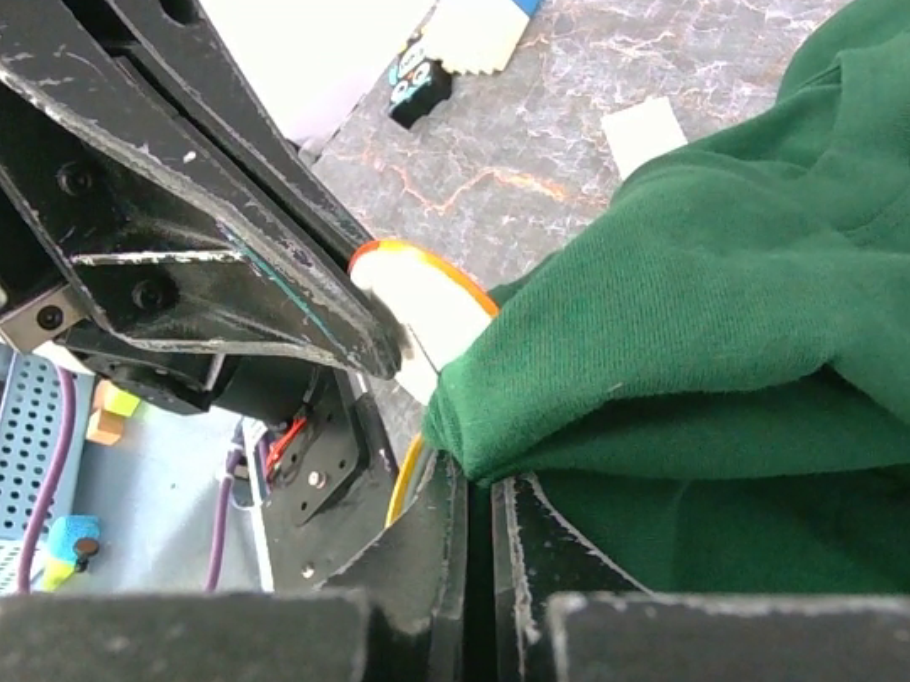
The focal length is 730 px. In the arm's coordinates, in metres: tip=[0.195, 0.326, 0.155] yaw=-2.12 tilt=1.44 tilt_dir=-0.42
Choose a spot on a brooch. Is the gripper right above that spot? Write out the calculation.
Brooch: pixel (430, 309)
Going straight down, the gripper lands at: (774, 582)
Gap right in the picture ~ 0.019 m (measured parallel to the ground, though from here the point appears left of the landing spot)
Gap up in the picture ~ 0.011 m
Picture right, in the arm's axes = (cos(yaw), sin(yaw)) = (cos(-2.12), sin(-2.12)) = (-0.522, -0.853)
Picture up, in the arm's axes = (-sin(yaw), cos(yaw)) = (0.853, -0.522)
Move = gap right * picture right + gap up * picture up = 0.019 * (-0.522, -0.853) + 0.011 * (0.853, -0.522) = (-0.001, -0.022) m
Goal = tip + move = (0.195, 0.326) + (-0.001, -0.022) = (0.194, 0.304) m
Length of the move = sqrt((-0.001)**2 + (-0.022)**2) = 0.022 m
Lined up (within 0.02 m)? 0.022 >= 0.02, so no
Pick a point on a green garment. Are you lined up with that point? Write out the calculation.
Green garment: pixel (877, 275)
Going straight down, the gripper lands at: (774, 582)
Gap right in the picture ~ 0.071 m
Gap up in the picture ~ 0.037 m
Picture right, in the arm's axes = (cos(yaw), sin(yaw)) = (cos(-2.12), sin(-2.12)) = (-0.522, -0.853)
Picture up, in the arm's axes = (-sin(yaw), cos(yaw)) = (0.853, -0.522)
Move = gap right * picture right + gap up * picture up = 0.071 * (-0.522, -0.853) + 0.037 * (0.853, -0.522) = (-0.006, -0.080) m
Goal = tip + move = (0.195, 0.326) + (-0.006, -0.080) = (0.189, 0.246) m
Length of the move = sqrt((-0.006)**2 + (-0.080)**2) = 0.080 m
Lined up (within 0.02 m)? 0.080 >= 0.02, so no
